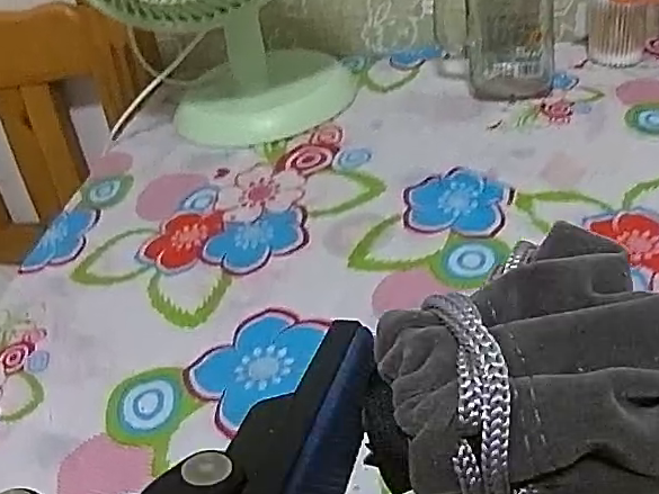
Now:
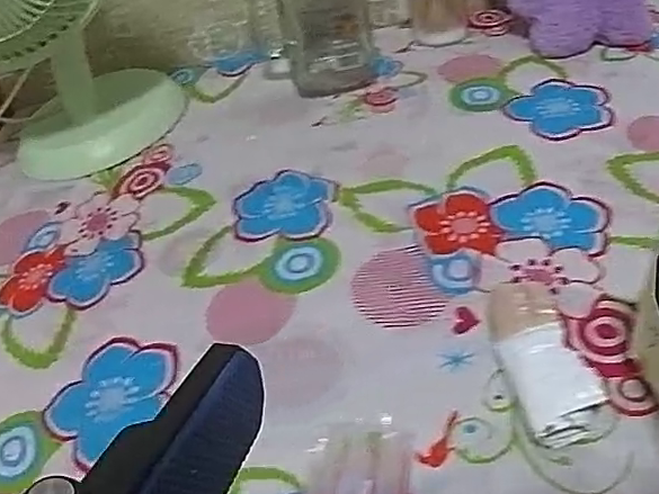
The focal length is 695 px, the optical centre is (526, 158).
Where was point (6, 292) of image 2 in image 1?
[155, 247]
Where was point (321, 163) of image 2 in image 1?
[497, 166]
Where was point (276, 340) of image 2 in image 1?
hidden
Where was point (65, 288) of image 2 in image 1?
[221, 252]
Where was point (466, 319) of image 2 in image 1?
hidden
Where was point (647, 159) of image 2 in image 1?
out of view
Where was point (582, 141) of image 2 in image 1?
out of view
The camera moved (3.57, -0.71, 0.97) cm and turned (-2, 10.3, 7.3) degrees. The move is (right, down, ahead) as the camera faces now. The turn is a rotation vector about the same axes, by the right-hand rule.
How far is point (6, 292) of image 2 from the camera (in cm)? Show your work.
Match in image 1: (155, 247)
Lens distortion: too large to triangulate
Depth by eye: about 36.3 cm
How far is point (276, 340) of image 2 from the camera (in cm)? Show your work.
Match in image 1: hidden, so can't triangulate
Depth by eye: about 33.8 cm
